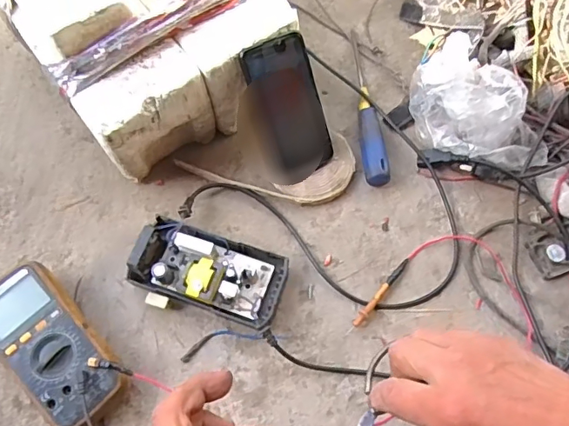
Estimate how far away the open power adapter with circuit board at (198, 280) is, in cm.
56.2
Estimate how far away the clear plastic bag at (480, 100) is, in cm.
62.0
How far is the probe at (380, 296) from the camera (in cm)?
57.7
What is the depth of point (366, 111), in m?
0.65
